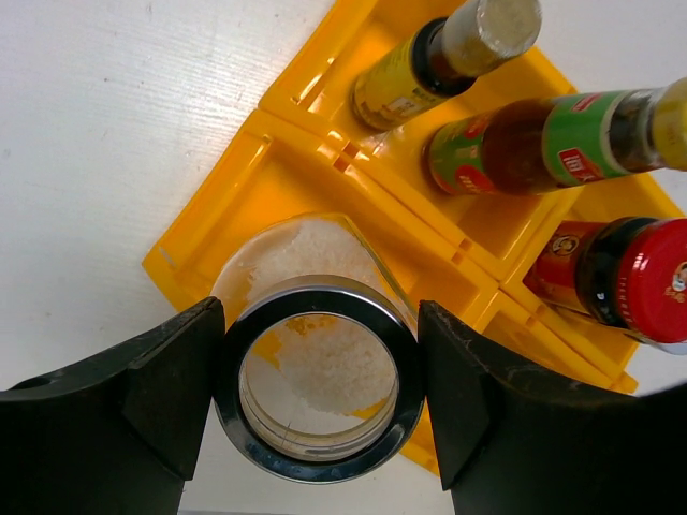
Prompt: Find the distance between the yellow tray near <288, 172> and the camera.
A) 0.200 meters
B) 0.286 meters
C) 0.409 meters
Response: B

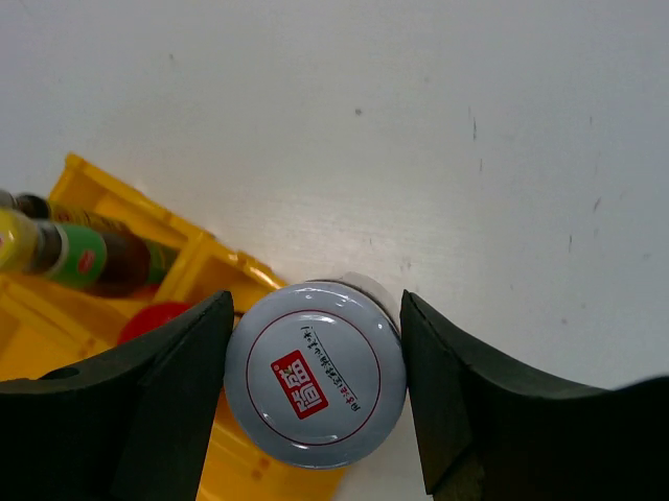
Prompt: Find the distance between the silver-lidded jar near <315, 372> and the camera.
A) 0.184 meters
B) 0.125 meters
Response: B

